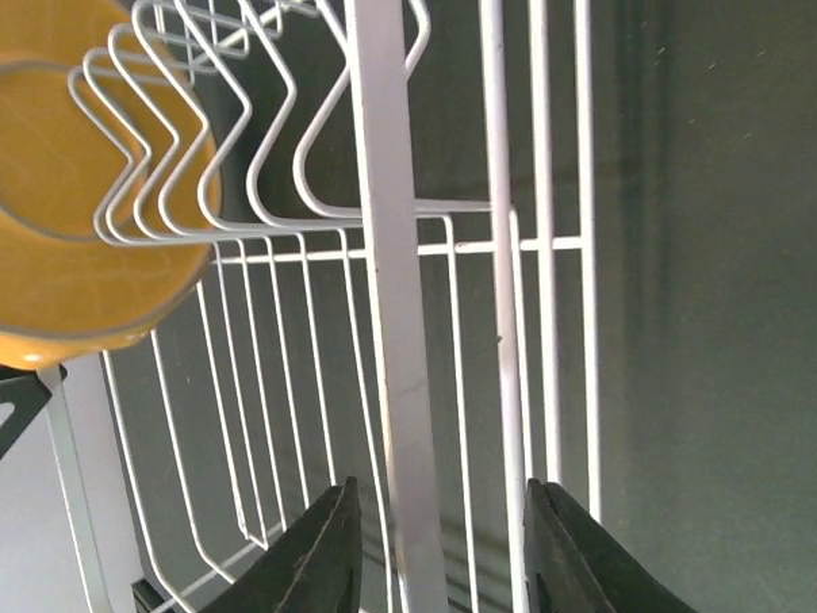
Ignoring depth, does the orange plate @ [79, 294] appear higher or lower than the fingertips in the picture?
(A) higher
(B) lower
(A) higher
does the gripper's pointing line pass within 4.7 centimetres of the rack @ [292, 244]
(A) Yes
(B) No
(B) No
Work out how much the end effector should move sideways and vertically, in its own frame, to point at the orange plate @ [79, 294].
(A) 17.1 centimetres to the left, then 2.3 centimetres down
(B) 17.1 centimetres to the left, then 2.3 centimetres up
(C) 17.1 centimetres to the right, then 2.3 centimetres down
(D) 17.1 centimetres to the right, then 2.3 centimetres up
(A) 17.1 centimetres to the left, then 2.3 centimetres down
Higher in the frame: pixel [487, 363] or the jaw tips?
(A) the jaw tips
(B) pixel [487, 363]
(B) pixel [487, 363]
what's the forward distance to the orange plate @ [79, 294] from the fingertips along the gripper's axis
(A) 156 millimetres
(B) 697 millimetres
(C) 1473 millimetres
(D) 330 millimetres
(A) 156 millimetres
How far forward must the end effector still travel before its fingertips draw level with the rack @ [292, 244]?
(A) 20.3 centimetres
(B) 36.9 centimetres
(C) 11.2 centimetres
(A) 20.3 centimetres
